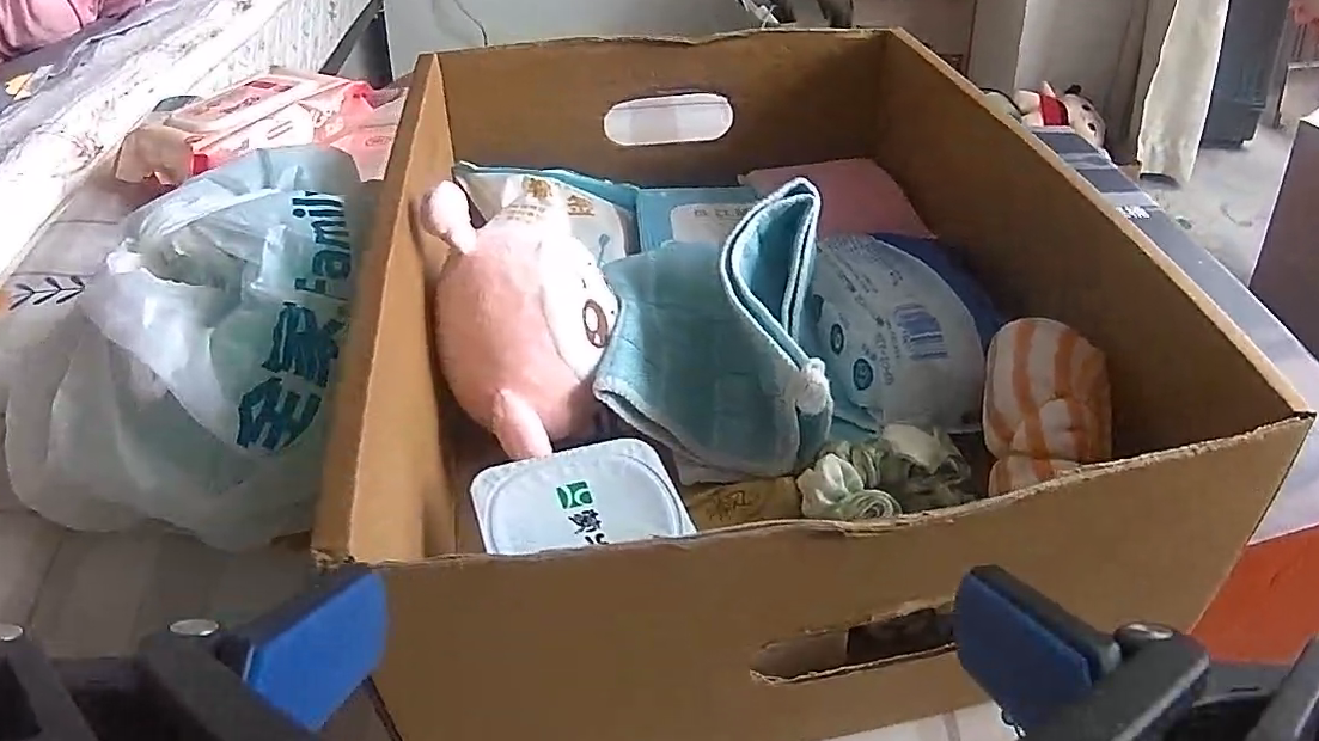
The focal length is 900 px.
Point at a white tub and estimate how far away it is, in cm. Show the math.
Position in the image: (584, 509)
Edge pixels: (473, 507), (673, 485)
Size in pixels = sqrt((673 - 473)^2 + (507 - 485)^2) = 201 px
Physical size: about 6.5 cm
Distance from the camera = focal length * physical size / size in pixels = 900 * 6.5 / 201 = 29.1 cm
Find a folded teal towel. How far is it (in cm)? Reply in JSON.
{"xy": [715, 342], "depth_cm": 37.8}
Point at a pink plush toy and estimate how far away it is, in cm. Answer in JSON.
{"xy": [512, 330], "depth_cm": 34.3}
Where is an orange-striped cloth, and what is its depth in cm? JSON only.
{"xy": [1050, 402], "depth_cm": 31.5}
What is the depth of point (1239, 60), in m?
1.572
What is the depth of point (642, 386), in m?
0.362
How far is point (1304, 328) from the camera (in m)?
1.043
